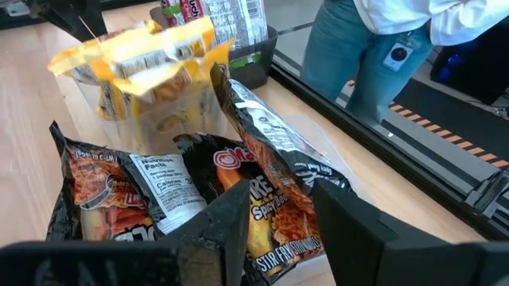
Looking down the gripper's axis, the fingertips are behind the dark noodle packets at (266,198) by 0.074 m.
